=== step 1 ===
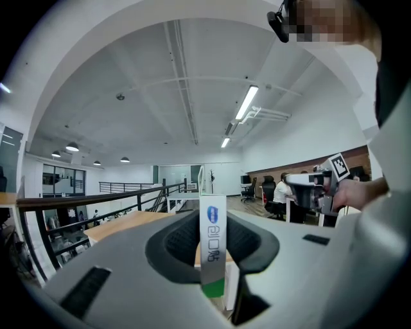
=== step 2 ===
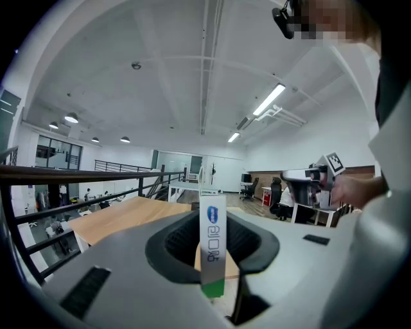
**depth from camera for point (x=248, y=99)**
2.5 m.

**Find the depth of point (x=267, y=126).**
3.5 m.

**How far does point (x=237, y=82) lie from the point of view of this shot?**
2.0 m.

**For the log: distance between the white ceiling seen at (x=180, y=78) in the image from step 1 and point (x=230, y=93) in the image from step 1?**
1.5 m.

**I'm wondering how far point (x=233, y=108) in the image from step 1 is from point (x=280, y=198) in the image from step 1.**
3.0 m.

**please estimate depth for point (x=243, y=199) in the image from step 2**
4.3 m.

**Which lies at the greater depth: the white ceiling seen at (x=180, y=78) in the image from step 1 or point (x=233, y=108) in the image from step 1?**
Point (x=233, y=108) in the image from step 1.

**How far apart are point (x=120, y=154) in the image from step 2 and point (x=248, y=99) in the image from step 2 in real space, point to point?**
7.7 m.

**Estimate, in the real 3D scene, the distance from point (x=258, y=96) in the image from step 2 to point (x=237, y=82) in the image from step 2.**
0.8 m.

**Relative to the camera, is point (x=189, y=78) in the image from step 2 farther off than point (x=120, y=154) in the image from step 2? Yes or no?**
No.

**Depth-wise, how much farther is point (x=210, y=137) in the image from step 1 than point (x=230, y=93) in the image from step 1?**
2.8 m.

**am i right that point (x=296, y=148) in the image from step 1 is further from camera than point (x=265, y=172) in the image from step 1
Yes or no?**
No.

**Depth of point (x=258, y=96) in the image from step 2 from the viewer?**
2.3 m.

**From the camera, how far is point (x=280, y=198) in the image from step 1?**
1.6 m.

